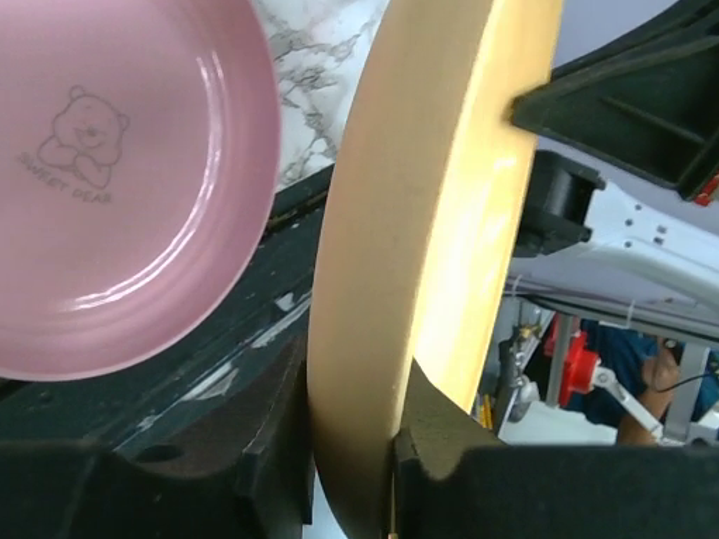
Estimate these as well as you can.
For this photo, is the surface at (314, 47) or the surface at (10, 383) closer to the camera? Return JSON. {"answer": "surface at (10, 383)"}
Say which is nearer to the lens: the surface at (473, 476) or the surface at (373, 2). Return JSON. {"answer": "surface at (473, 476)"}
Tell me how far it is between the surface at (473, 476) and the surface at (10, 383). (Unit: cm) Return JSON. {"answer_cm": 26.2}
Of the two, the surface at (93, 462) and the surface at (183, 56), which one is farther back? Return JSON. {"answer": "surface at (183, 56)"}
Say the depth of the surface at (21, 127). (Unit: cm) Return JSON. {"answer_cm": 21.4}
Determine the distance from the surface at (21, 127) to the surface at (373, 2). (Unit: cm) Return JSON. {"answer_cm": 27.3}
